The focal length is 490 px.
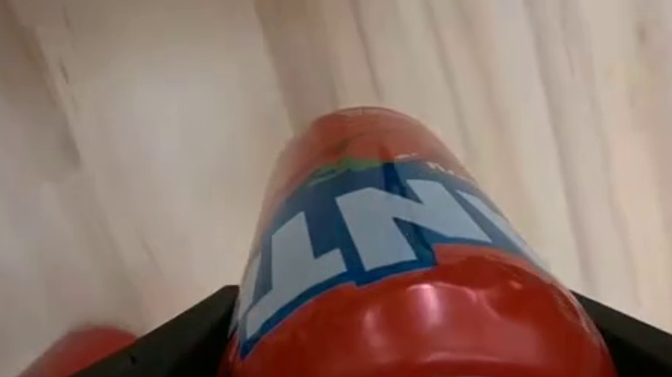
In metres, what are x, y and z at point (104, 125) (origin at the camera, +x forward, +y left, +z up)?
(0.259, 0.119, 0.032)

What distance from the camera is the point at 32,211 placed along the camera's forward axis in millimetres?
258

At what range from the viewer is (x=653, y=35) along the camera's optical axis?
286 millimetres

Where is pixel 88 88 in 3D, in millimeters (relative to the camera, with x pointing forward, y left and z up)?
(256, 126, 51)

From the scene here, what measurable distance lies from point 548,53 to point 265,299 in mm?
266

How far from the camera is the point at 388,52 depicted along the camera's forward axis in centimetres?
27.2

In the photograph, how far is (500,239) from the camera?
0.074 meters

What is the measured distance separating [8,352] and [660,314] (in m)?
0.392

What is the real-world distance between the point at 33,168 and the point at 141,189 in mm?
54

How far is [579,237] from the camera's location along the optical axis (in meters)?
0.293

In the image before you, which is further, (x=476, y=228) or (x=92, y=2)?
(x=92, y=2)

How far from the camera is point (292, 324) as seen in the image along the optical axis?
6.3cm

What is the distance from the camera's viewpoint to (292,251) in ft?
0.251

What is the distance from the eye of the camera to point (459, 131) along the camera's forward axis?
0.918 feet

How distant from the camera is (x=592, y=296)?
0.979 feet

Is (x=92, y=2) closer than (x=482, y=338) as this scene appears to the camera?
No

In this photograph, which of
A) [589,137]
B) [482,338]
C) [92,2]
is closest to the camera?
[482,338]

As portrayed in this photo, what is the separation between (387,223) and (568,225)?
0.847 feet

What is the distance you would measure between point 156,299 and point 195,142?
89mm

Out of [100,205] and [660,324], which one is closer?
[100,205]

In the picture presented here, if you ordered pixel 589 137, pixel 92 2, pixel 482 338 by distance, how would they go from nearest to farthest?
pixel 482 338 < pixel 92 2 < pixel 589 137

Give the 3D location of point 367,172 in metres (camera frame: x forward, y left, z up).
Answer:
(0.090, -0.006, 0.003)

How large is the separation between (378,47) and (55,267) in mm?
210
